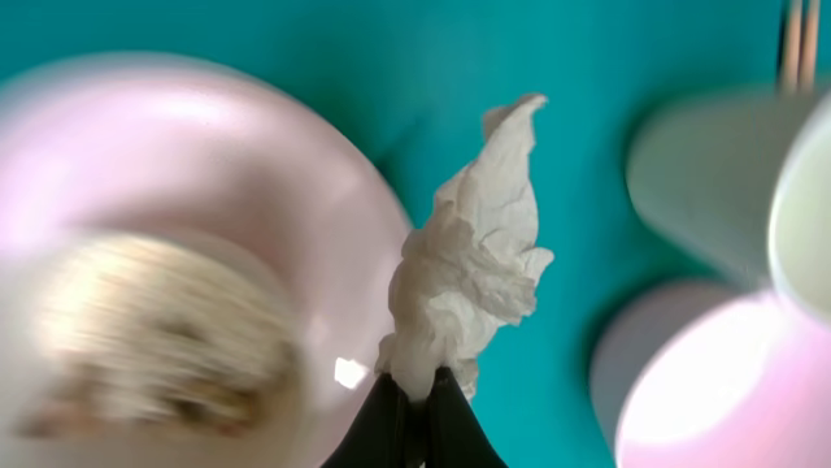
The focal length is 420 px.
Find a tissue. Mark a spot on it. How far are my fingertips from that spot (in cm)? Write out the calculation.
Where the fingertips would meet: at (412, 384), depth ≈ 9.5 cm
Tissue: at (465, 278), depth ≈ 8.9 cm
Forward = object depth - fingertip depth = 8.9 - 9.5 = -0.6 cm
Right of the fingertips ≈ 1.1 cm
Down from the fingertips ≈ -2.5 cm
Straight-line distance = √(forward² + right² + down²) = √((-0.6)² + 1.1² + (-2.5)²) = 2.8 cm
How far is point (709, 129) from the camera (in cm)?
14.2
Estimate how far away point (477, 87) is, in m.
0.176
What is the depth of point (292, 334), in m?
0.179
